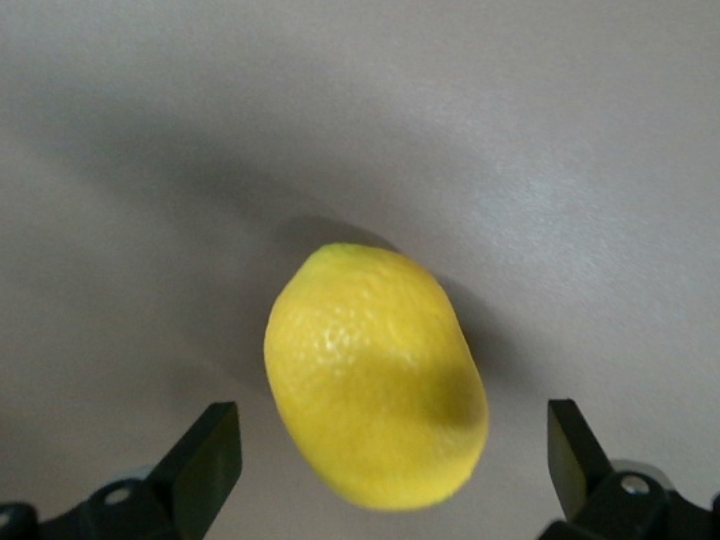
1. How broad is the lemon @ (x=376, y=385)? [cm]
5.9cm.
